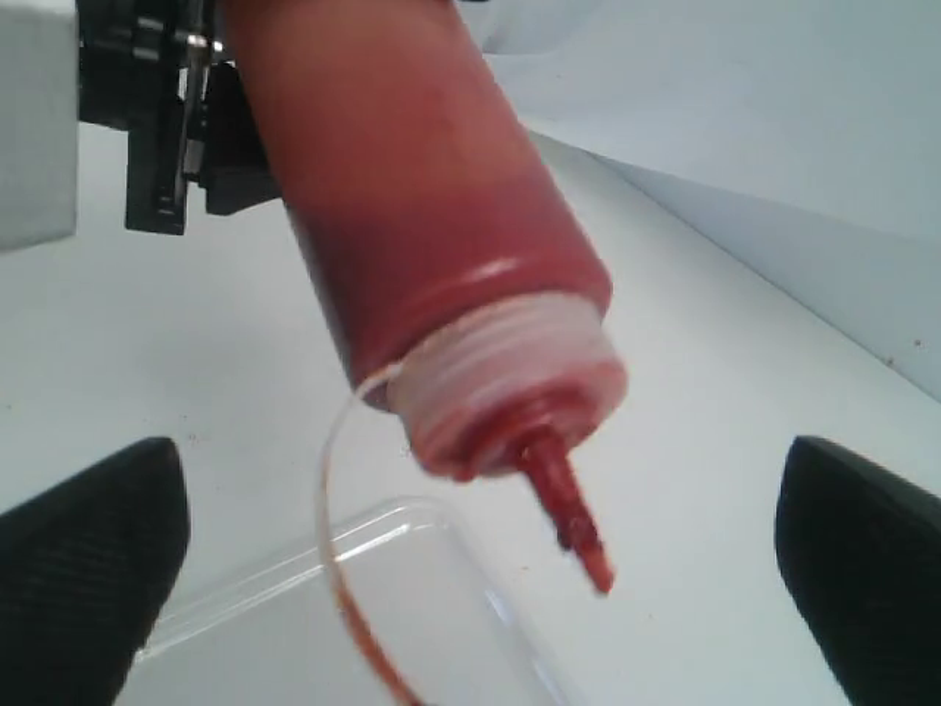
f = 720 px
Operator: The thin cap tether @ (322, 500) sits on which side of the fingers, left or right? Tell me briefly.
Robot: Left.
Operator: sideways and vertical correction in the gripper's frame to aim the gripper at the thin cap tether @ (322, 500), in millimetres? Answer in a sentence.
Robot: Move the gripper 87 millimetres left and 181 millimetres down.
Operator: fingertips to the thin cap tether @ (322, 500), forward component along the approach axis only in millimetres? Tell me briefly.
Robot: 275 millimetres from the fingertips.
